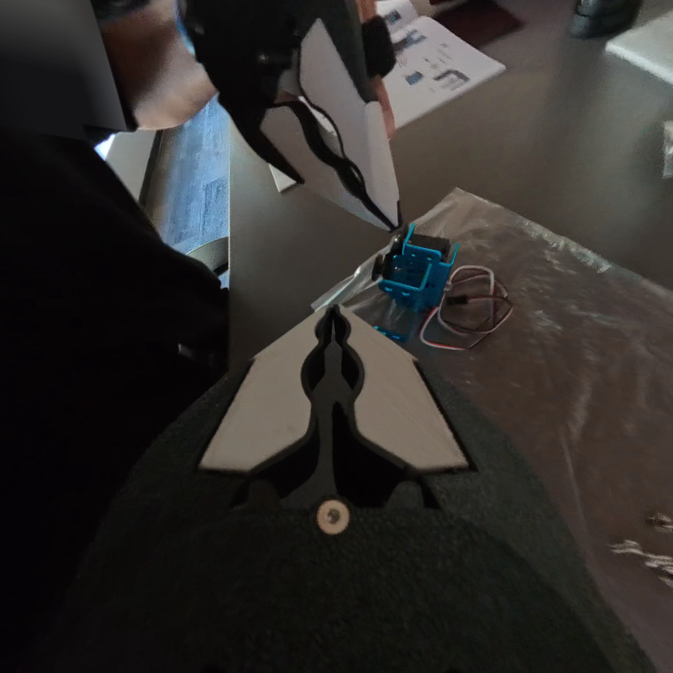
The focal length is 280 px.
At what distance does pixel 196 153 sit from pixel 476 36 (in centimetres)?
245.1

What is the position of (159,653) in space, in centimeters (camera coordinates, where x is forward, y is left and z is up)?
(3.8, 2.4, -4.2)

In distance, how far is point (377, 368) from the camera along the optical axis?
0.304ft

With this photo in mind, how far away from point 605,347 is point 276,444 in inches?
8.16

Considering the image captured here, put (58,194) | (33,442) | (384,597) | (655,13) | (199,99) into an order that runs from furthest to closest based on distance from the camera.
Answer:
(655,13), (199,99), (58,194), (33,442), (384,597)

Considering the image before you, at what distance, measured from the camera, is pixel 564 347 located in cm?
17.9

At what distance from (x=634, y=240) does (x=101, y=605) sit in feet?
0.99

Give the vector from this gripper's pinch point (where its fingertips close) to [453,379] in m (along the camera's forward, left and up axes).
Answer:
(0.040, -0.080, -0.044)

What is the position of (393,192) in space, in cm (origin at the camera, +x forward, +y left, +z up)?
(16.8, -3.4, 8.6)

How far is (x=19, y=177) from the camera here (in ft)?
0.49

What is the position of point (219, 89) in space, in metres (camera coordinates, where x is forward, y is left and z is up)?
(0.168, 0.070, 0.147)

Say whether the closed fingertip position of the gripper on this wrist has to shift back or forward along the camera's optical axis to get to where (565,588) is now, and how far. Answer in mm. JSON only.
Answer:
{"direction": "back", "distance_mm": 106}

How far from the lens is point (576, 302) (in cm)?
18.8

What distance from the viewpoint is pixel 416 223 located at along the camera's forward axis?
0.26 metres

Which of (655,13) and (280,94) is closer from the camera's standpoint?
(280,94)

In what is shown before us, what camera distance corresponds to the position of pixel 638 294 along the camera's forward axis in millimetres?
179

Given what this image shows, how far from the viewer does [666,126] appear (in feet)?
0.71

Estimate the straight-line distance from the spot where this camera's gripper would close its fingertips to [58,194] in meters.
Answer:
0.18

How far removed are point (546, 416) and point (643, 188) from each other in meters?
0.19

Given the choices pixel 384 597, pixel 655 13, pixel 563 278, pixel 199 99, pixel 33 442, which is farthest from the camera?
pixel 655 13

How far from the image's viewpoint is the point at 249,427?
0.240ft

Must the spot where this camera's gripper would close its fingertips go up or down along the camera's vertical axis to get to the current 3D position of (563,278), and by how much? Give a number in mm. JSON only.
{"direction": "up", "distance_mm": 26}

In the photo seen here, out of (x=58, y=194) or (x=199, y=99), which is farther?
(x=199, y=99)

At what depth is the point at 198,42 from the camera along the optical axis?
15.8 cm

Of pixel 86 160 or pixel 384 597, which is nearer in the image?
pixel 384 597

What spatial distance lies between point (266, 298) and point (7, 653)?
0.853ft

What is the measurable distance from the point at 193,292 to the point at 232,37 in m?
0.17
